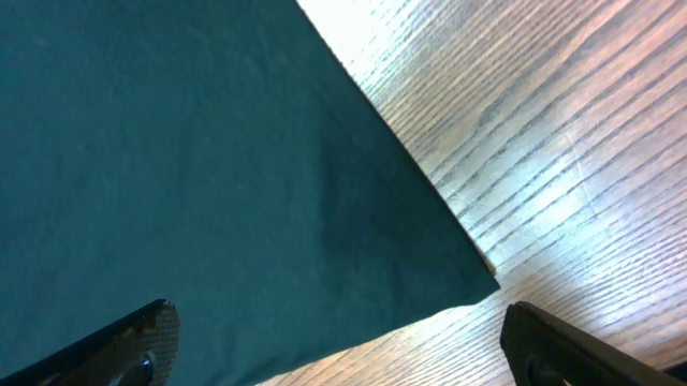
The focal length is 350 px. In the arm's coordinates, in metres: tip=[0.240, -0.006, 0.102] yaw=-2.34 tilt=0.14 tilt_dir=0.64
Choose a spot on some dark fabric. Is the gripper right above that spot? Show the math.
Dark fabric: at (216, 188)
Spot straight below the gripper: (369, 176)
Offset right in the picture ≈ -0.094 m
Offset up in the picture ≈ -0.013 m
Picture right, in the arm's axes = (cos(yaw), sin(yaw)) = (cos(-2.34), sin(-2.34)) = (-0.696, -0.718)
Picture up, in the arm's axes = (-sin(yaw), cos(yaw)) = (0.718, -0.696)
Move = offset right × picture right + offset up × picture up = -0.094 × (-0.696, -0.718) + (-0.013) × (0.718, -0.696) = (0.056, 0.077) m
New position = tip + move = (0.240, -0.006) + (0.056, 0.077) = (0.296, 0.071) m
Length of the move = √(0.056² + 0.077²) = 0.095 m
Lined up (within 0.02 m)? 0.095 ≥ 0.02, so no
